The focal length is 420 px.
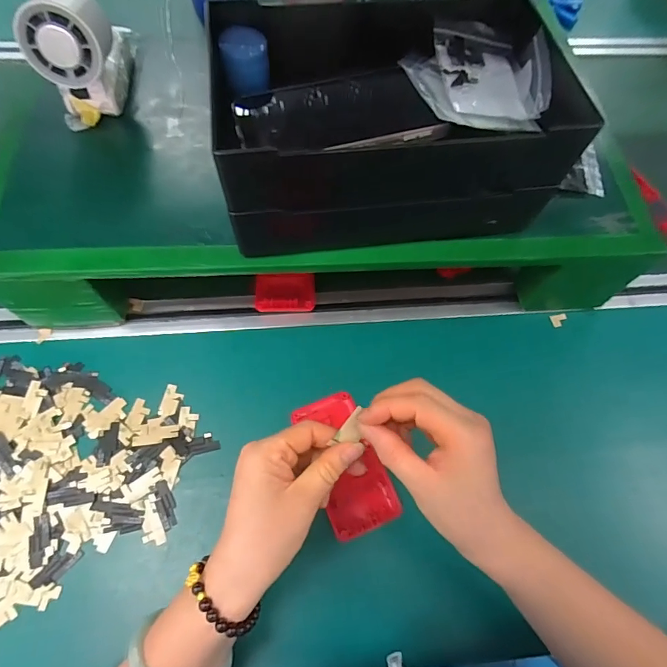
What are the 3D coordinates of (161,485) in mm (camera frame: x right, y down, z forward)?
(-153, 135, 374)

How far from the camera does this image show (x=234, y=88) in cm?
33.4

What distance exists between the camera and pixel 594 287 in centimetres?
43.1

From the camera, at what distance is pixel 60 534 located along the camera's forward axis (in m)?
0.354

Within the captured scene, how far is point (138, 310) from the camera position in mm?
441

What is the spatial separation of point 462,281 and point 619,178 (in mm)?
176

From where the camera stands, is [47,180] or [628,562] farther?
[628,562]

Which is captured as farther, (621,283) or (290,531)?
(621,283)

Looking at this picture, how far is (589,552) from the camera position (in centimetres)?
103.8

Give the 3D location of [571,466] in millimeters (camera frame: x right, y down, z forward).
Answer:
(574, 321, 1013)

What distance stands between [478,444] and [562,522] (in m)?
1.030

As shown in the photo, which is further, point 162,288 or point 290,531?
point 162,288

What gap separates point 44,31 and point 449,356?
1.021 meters

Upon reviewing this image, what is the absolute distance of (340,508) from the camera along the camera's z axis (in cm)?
36.3

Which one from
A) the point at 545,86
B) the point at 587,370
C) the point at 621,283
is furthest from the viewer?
the point at 587,370

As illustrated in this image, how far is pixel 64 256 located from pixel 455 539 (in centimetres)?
35.3

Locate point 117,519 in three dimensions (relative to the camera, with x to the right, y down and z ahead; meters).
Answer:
(-0.185, 0.160, 0.360)

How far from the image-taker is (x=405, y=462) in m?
0.260

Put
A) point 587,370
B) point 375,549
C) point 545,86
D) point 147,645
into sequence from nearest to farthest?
point 147,645
point 545,86
point 375,549
point 587,370

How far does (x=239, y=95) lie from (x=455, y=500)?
1.112 feet

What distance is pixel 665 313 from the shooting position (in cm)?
73.2

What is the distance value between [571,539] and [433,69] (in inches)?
45.04

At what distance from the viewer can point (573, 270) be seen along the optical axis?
15.62 inches
